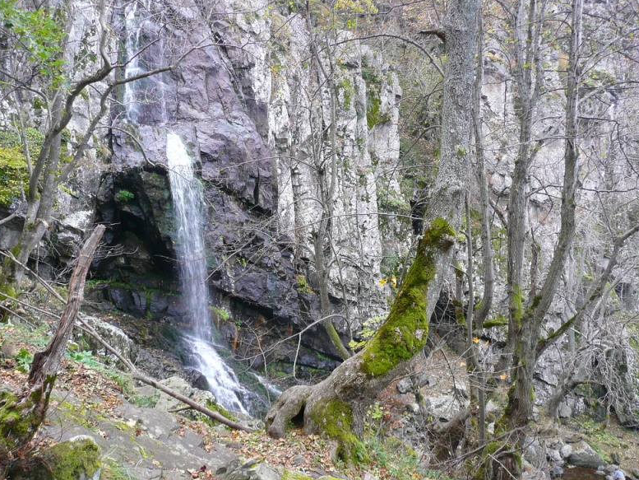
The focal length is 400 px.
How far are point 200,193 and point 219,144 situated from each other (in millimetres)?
2006

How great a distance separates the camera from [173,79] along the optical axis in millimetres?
15172

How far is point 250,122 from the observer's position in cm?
1551

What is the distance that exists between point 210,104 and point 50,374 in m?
14.7

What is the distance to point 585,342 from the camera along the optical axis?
8.01 metres

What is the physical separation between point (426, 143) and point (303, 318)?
28.1 ft

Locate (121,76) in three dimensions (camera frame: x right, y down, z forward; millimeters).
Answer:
(-6807, -5591, 13894)

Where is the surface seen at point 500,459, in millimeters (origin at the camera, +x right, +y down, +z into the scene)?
(2545, 3089, 5669)

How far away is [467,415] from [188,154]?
11307mm

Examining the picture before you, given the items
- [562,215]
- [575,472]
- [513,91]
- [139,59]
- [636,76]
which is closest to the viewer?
[562,215]

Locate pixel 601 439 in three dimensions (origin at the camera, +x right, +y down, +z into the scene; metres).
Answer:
(9.24, 6.52, 13.19)

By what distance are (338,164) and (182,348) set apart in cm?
796

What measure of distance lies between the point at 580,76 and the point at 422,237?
2950 millimetres

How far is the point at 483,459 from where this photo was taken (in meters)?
5.60

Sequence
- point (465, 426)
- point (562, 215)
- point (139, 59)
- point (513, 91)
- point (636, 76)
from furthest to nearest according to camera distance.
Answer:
point (513, 91), point (139, 59), point (636, 76), point (465, 426), point (562, 215)

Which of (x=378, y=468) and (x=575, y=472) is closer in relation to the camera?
(x=378, y=468)

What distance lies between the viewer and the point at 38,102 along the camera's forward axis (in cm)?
1098

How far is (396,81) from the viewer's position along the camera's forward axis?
57.6 ft

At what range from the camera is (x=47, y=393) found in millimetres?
2095

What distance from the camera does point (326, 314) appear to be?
6741mm

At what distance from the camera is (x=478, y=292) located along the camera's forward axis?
14.4m

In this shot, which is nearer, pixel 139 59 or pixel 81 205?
pixel 81 205

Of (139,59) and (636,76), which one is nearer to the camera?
(636,76)
